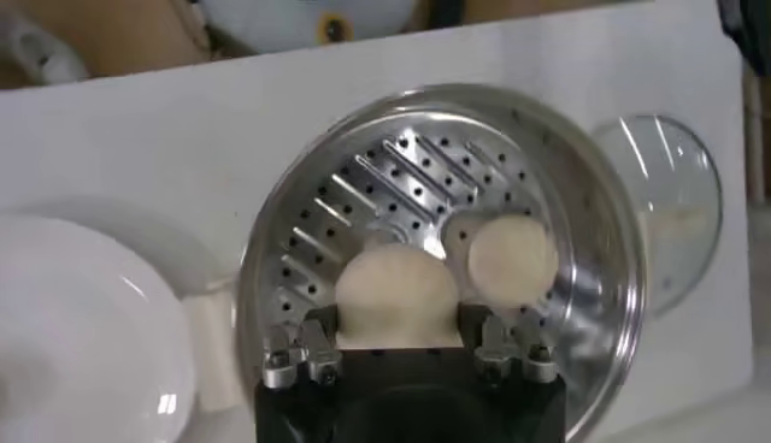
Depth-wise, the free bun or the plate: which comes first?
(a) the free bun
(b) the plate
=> (a) the free bun
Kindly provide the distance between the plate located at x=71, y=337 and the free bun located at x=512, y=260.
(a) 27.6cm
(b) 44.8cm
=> (b) 44.8cm
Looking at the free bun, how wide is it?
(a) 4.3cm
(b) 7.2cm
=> (b) 7.2cm
